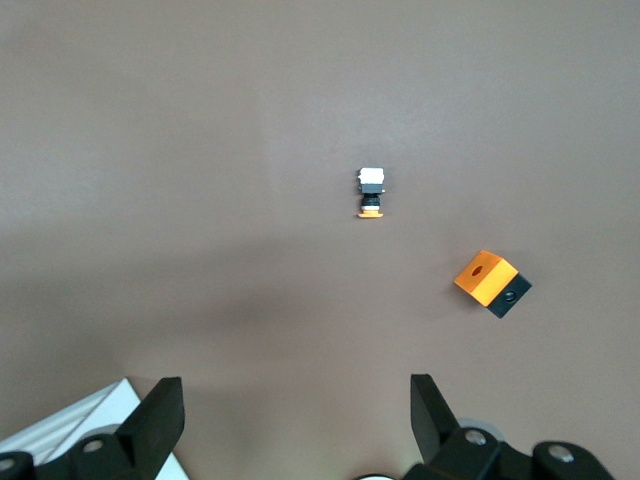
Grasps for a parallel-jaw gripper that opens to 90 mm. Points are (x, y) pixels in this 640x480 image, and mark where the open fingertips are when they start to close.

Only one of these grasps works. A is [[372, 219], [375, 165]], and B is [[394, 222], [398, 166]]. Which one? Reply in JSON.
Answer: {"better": "A", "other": "misses"}

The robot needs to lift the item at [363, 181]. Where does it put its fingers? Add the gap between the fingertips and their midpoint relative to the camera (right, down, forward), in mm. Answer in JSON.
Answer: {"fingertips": [[353, 193], [387, 192]], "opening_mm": 54, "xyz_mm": [76, -77, 614]}

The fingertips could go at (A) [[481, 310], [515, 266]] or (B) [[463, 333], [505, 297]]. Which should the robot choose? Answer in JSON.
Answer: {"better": "A", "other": "finger_hits_object"}

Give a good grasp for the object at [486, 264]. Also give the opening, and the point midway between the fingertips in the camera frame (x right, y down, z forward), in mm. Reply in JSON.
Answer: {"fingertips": [[472, 303], [513, 264]], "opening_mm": 88, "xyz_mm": [267, 67, 605]}

